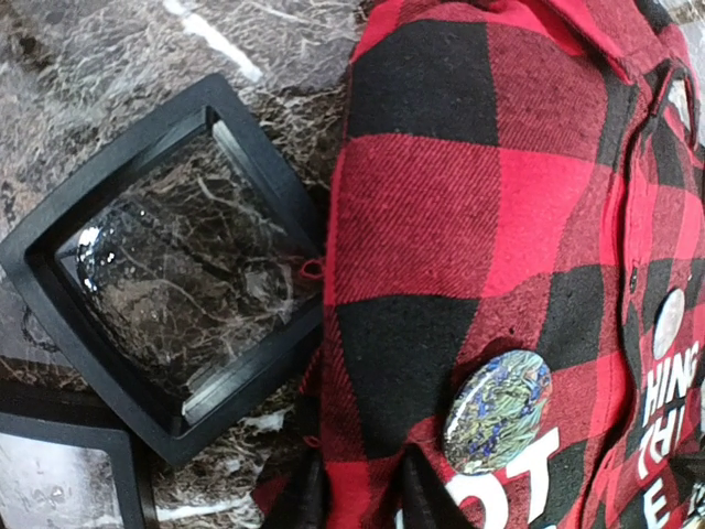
Operator: depth from camera for the surface at x=447, y=314
Tell me briefly.
Robot: Estimated at 3.3 inches.
Operator: In this picture, how far from the camera is the surface at x=336, y=273? Tell me briefly.
Robot: Roughly 3.1 inches from the viewpoint.
Operator: what is distance of the surface at x=387, y=411 to the camera
Tell me briefly.
Robot: Looks like 3.2 inches.
Operator: what is the distance from camera to the surface at x=513, y=336 minus the distance to the surface at x=383, y=196
Answer in a sentence.
Robot: It's 1.0 inches deeper.
Operator: Say whether the surface at x=393, y=90 is located less than 8 inches from the camera that shot this.
Robot: yes
Operator: From the camera, how far is the surface at x=307, y=65? Tell me briefly.
Robot: About 4.1 inches.
Operator: What's the distance between the surface at x=513, y=336 and the surface at x=387, y=411? Tell me briefly.
Robot: Best guess: 1.8 inches.
